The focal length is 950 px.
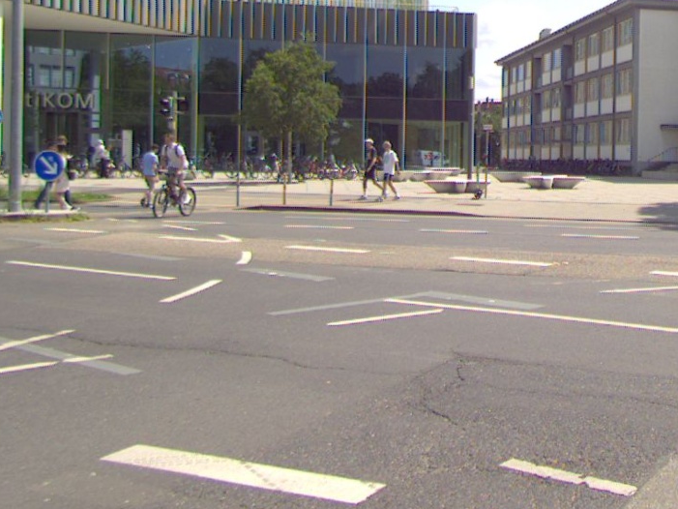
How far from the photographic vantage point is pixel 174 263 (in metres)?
11.4

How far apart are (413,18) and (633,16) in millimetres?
14311

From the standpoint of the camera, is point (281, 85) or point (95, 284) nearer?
point (95, 284)

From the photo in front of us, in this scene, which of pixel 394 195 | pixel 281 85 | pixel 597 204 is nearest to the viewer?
pixel 597 204

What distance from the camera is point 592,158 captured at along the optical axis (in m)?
61.7

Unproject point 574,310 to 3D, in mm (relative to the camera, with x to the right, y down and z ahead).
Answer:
(1980, 463, 7909)

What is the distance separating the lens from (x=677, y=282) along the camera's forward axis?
9.39 m

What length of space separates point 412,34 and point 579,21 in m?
17.2

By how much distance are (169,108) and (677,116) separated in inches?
1498

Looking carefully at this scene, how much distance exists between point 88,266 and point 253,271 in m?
1.88

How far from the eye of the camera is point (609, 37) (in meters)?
62.7

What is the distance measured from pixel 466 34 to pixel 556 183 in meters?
29.5

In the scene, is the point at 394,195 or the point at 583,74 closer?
the point at 394,195

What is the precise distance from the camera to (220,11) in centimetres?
5938

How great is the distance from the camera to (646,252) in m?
12.0

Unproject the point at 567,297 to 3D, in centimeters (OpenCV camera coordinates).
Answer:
(211, 39, 867)

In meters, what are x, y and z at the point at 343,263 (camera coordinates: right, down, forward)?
(0.09, 0.10, 11.02)

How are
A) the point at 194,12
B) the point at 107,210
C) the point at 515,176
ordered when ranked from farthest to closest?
1. the point at 194,12
2. the point at 515,176
3. the point at 107,210

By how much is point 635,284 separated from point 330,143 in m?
51.8

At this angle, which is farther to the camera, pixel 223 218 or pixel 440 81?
pixel 440 81

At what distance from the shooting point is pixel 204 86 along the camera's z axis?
5981 centimetres

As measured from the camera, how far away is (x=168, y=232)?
1481 cm

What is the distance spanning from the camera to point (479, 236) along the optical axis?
14.1 meters
